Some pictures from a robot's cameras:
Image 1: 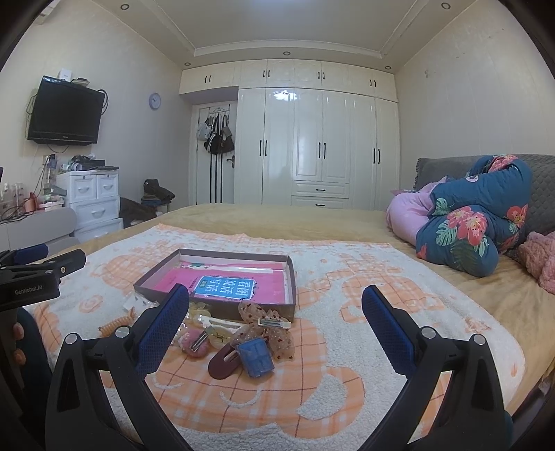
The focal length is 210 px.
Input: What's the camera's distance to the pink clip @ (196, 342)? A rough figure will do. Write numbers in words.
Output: Nine inches
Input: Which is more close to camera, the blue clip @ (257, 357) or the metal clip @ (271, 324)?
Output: The blue clip
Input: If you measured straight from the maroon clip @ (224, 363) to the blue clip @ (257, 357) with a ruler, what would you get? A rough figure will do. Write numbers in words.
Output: Two inches
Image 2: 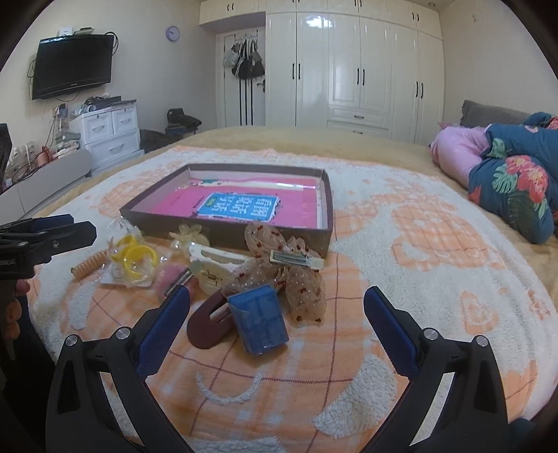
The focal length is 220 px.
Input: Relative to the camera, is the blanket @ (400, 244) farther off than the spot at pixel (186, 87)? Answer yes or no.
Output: No
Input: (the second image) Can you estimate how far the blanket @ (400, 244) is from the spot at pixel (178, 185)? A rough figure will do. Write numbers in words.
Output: Seventeen inches
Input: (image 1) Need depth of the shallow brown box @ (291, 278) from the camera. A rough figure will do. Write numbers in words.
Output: Seventeen inches
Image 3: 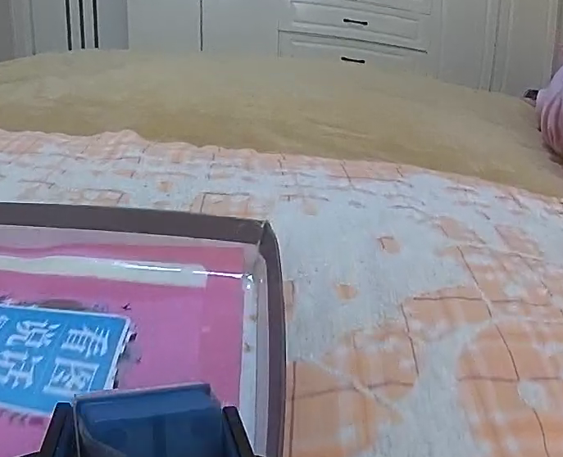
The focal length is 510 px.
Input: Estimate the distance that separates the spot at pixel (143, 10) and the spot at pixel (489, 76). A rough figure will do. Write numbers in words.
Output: Seventy-four inches
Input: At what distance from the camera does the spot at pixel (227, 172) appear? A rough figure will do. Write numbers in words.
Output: Twenty inches
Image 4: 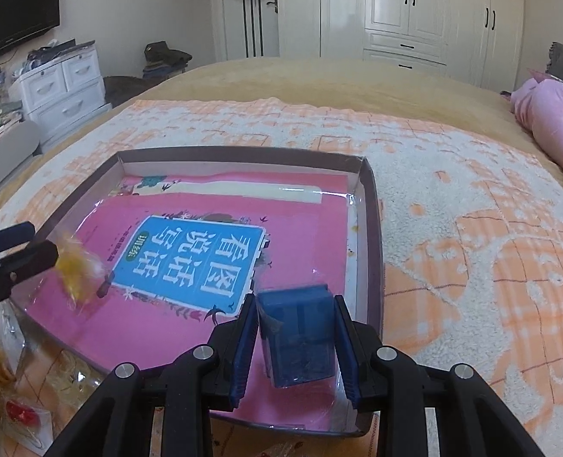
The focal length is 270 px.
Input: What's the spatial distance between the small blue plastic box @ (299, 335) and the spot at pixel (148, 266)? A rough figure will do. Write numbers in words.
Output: Six inches
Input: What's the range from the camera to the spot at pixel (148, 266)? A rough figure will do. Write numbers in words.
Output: Eight inches
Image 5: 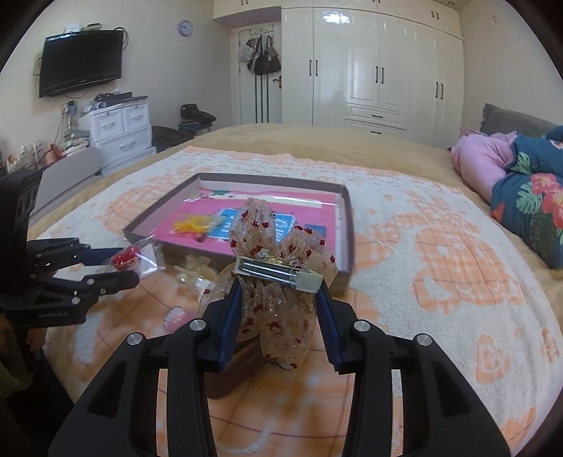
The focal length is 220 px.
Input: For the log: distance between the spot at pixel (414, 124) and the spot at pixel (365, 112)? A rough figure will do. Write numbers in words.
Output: Twenty-six inches
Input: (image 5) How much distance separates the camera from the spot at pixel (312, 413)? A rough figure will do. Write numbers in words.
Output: Four inches
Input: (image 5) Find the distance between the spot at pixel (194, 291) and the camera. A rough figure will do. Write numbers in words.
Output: Eight inches
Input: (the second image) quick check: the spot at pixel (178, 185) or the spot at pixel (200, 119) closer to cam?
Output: The spot at pixel (178, 185)
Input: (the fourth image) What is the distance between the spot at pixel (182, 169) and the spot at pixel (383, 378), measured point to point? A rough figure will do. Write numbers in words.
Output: Eleven inches
